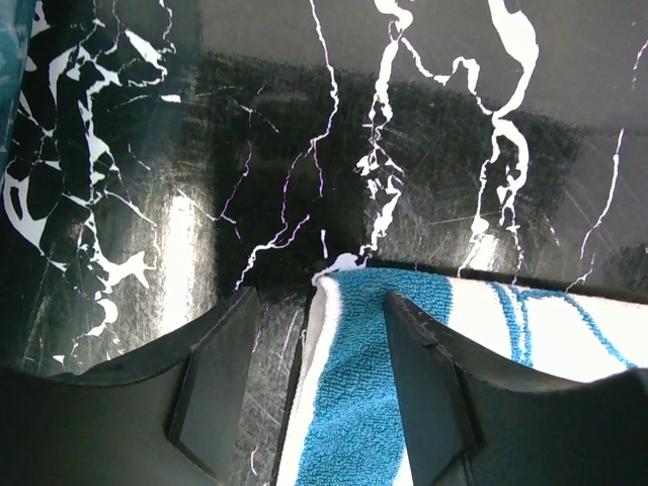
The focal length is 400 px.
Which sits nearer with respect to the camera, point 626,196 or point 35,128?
point 35,128

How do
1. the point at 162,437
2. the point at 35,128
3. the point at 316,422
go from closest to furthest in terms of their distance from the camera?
the point at 162,437, the point at 35,128, the point at 316,422

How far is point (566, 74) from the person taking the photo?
0.481 feet

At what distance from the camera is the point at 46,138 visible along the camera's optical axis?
0.13 meters

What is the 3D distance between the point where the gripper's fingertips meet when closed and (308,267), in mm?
14

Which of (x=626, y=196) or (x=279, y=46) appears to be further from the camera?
(x=626, y=196)

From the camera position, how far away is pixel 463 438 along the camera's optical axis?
0.07 metres

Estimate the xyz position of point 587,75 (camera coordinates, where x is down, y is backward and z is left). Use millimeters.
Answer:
(-65, -148, -99)

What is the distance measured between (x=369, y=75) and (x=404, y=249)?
2.63 inches

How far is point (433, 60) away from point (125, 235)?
0.13 m

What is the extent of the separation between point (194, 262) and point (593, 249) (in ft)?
0.55

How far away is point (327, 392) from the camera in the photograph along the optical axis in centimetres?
15.4

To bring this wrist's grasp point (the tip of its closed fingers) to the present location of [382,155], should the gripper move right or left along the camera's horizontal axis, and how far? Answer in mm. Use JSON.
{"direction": "right", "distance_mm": 23}

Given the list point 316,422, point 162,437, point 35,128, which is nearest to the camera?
point 162,437

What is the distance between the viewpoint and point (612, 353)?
16.2 cm

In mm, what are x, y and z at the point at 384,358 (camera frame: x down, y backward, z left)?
(44, -154, -23)

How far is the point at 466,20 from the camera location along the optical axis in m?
0.14

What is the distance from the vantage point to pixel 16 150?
13.0 cm

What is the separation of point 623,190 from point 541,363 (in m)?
0.08

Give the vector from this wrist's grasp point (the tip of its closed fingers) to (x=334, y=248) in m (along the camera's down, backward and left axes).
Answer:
(-0.019, -0.005, -0.005)

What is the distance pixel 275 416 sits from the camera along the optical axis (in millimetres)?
174

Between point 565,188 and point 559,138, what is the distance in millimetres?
21

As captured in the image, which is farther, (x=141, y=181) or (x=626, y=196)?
(x=626, y=196)

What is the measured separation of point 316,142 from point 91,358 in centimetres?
12.2

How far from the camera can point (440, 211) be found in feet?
0.51

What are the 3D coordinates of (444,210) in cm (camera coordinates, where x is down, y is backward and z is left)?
(-1.4, -15.6, -4.7)

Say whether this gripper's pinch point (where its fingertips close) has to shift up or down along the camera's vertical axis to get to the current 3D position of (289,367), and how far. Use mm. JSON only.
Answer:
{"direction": "down", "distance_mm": 32}
